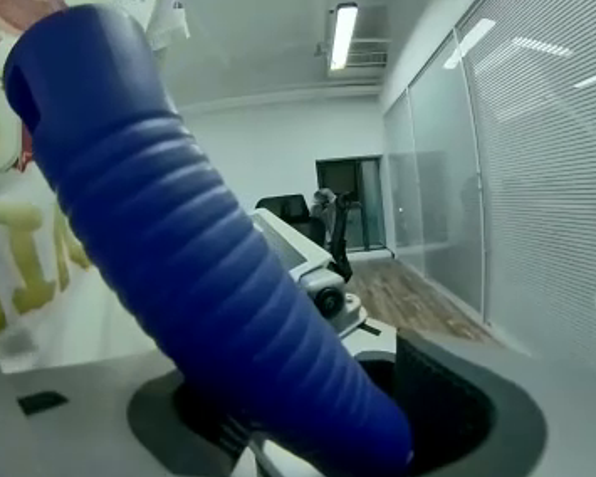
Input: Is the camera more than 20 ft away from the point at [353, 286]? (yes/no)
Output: no
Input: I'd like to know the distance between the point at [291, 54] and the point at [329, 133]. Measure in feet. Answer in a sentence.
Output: It comes to 5.0 ft.
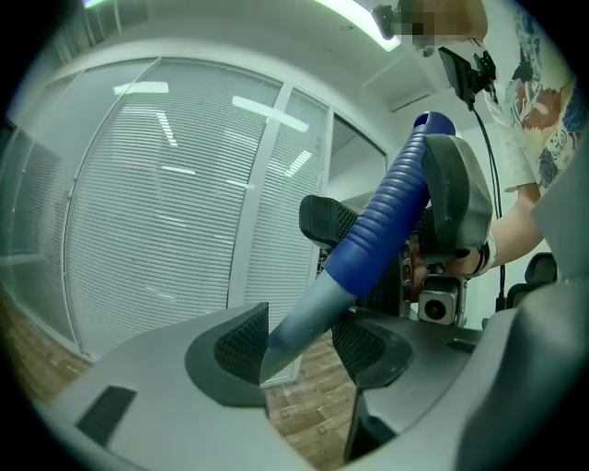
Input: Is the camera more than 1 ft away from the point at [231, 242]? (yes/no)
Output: yes
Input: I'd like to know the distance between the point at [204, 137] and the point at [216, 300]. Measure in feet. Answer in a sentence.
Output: It comes to 3.1 ft.
